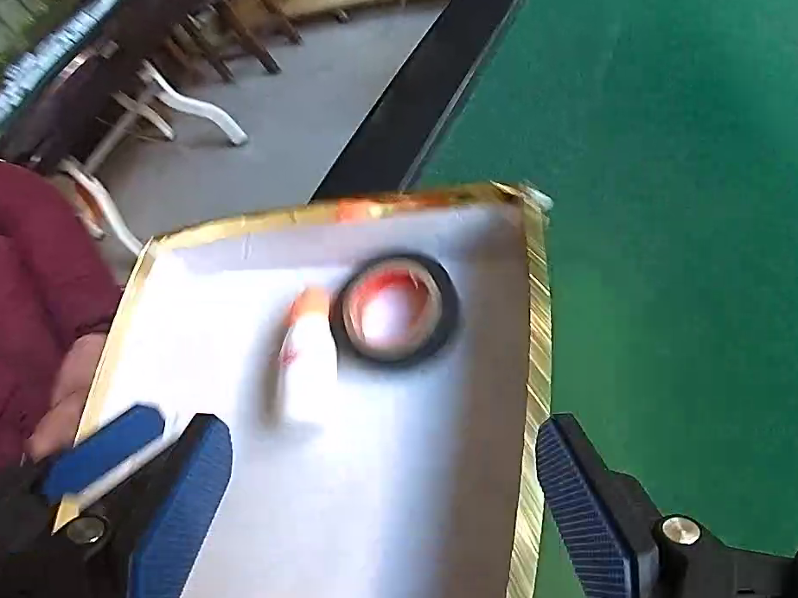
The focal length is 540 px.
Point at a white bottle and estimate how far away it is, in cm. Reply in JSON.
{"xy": [309, 365], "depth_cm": 24.0}
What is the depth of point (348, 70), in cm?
174.8
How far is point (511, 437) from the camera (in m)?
0.201
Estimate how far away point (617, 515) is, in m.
0.076
